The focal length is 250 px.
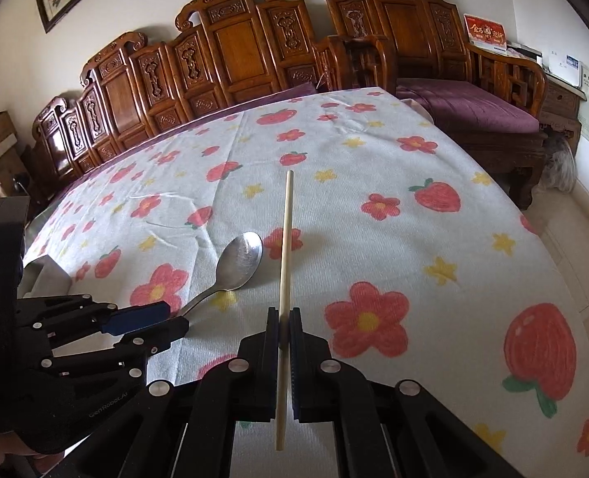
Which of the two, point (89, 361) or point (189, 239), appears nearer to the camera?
point (89, 361)

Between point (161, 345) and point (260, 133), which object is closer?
point (161, 345)

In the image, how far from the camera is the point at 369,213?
0.216m

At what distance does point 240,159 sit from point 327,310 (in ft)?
0.872

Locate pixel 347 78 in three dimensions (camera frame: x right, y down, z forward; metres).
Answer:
(0.141, -0.417, 0.553)

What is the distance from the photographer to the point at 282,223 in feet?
0.756

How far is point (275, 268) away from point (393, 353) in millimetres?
108

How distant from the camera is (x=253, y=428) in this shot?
0.115 metres

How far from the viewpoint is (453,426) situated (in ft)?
0.148

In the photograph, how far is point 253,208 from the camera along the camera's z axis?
25.7cm

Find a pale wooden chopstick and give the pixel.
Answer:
[286, 240]

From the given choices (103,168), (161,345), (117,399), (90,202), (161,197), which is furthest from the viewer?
(103,168)

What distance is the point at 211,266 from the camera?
21.2 centimetres

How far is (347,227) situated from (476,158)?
28.47 inches

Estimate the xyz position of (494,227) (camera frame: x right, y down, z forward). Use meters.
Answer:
(0.179, -0.013, 0.174)

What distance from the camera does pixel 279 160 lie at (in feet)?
1.042

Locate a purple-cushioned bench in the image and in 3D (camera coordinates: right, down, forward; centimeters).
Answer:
[474,104], at (58.5, -44.3, 57.8)

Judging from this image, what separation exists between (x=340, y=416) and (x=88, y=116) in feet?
5.844

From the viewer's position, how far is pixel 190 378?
144 mm
